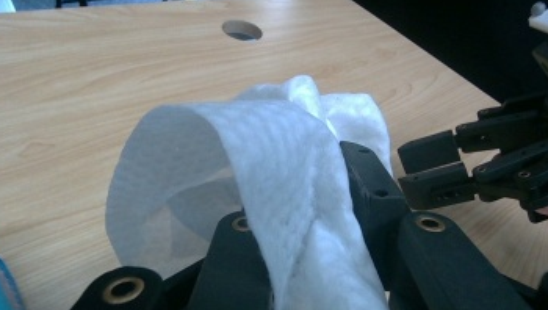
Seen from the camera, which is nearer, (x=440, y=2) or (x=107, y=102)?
(x=107, y=102)

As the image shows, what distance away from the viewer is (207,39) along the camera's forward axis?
1.266 feet

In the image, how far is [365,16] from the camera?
0.534 meters

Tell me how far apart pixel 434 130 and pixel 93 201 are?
0.325 metres

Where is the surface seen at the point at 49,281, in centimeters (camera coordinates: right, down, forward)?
(-12.1, 6.8, 18.6)

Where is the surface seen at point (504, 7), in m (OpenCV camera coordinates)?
(0.731, -0.468, 1.046)

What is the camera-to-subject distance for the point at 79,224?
0.211m

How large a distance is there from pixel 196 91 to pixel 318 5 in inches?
11.76

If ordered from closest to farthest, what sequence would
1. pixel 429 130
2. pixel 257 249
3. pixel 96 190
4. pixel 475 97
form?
1. pixel 257 249
2. pixel 96 190
3. pixel 429 130
4. pixel 475 97

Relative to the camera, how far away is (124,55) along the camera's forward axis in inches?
13.19

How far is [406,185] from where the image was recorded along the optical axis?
210 millimetres

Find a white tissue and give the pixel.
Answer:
(268, 176)

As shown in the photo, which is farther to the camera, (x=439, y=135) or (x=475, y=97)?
(x=475, y=97)

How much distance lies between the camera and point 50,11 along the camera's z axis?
358mm

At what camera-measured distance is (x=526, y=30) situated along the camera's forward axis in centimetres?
101.4

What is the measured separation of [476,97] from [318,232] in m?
0.451

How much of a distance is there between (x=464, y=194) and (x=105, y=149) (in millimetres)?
245

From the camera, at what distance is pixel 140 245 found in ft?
0.357
